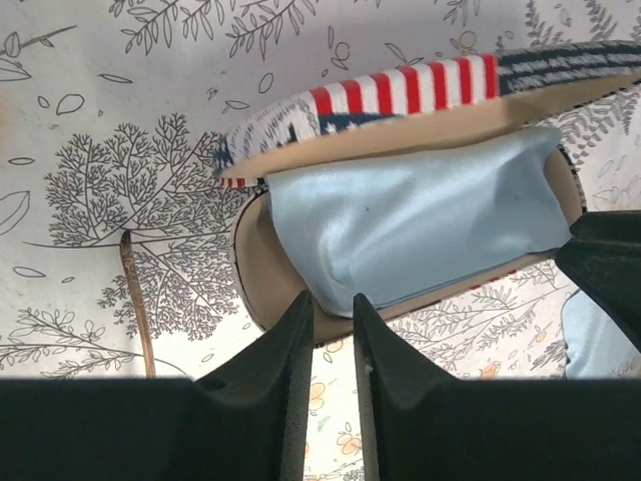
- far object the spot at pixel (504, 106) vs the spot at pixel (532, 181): The spot at pixel (532, 181)
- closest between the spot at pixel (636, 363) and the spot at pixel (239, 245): The spot at pixel (239, 245)
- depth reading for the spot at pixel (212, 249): 6.5 inches
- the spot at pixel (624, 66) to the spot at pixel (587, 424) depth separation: 3.4 inches
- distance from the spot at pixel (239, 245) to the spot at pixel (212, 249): 0.7 inches
